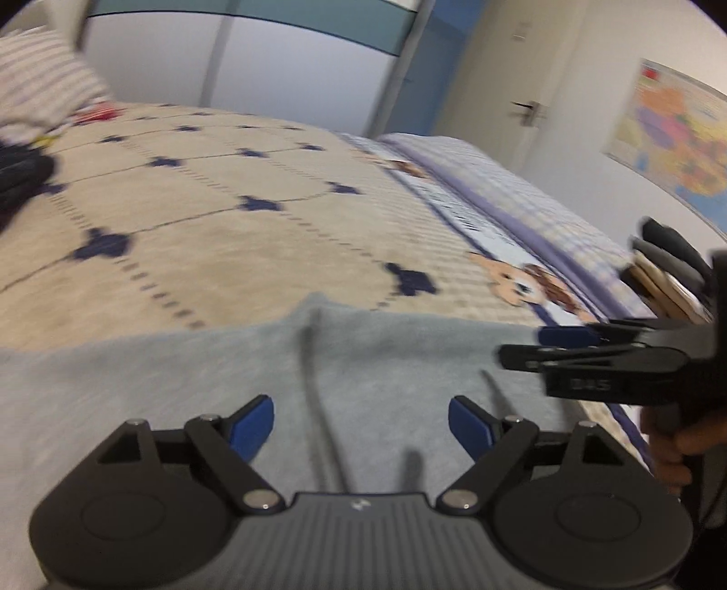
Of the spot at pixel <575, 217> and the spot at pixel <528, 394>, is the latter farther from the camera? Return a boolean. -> false
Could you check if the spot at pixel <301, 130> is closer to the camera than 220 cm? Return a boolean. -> true
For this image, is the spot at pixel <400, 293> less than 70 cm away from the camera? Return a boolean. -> true
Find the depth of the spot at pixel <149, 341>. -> Close to 15.8 cm.
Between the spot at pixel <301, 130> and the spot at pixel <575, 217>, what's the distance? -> ~89.3 cm
